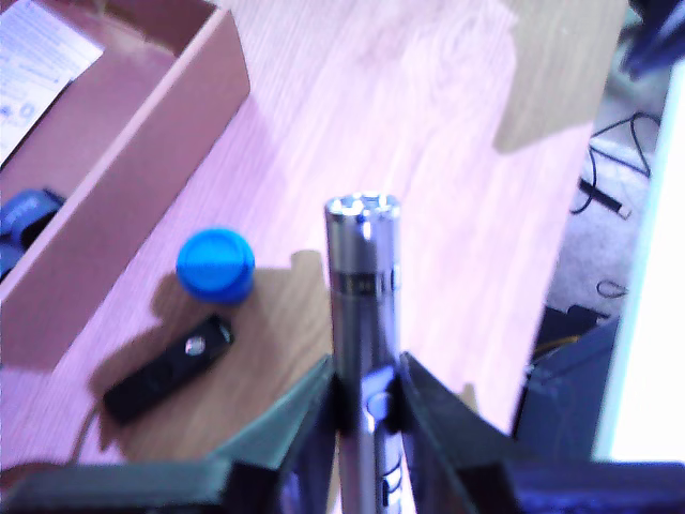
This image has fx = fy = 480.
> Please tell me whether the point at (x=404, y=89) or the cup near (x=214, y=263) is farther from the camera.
point at (x=404, y=89)
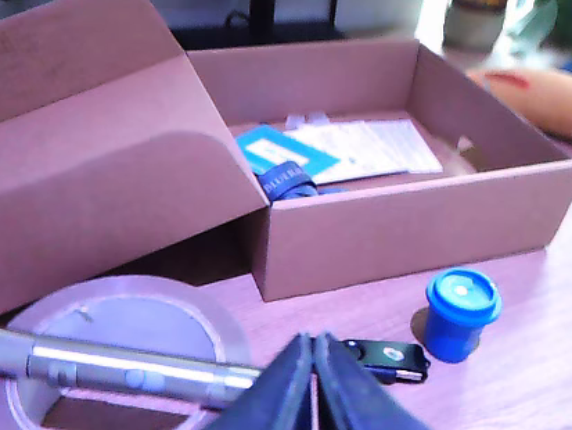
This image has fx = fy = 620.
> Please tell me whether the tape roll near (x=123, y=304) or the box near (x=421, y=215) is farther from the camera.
box
